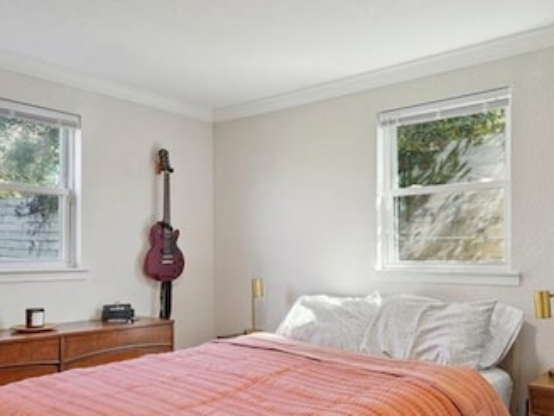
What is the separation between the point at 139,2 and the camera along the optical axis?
271cm

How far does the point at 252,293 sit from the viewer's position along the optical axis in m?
4.17

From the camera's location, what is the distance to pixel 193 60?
348cm

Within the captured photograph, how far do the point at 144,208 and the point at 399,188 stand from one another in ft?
6.48

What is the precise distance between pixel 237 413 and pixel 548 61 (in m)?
2.49

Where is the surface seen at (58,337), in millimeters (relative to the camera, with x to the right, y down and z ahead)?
(-1310, 786, 3201)

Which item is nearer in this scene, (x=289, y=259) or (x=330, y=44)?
(x=330, y=44)

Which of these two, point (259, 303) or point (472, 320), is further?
point (259, 303)

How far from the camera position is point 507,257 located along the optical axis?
9.73 ft

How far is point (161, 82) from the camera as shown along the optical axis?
3.95m

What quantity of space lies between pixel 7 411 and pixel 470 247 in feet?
8.42

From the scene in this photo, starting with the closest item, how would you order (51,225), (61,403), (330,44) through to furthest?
(61,403) < (330,44) < (51,225)

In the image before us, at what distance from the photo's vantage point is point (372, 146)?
3.63 metres

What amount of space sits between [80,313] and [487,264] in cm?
278

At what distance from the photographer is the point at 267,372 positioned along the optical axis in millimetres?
2389

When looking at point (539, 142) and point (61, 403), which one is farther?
point (539, 142)

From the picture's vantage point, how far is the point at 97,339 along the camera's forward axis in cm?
340

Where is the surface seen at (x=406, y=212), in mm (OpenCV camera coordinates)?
(883, 34, 3503)

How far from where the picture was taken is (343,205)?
3752 millimetres

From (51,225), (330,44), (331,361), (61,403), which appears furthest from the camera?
(51,225)

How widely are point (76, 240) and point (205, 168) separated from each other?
1292 millimetres

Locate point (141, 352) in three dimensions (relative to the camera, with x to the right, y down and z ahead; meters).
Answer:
(-0.94, 1.01, 3.66)

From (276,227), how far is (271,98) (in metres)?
1.02
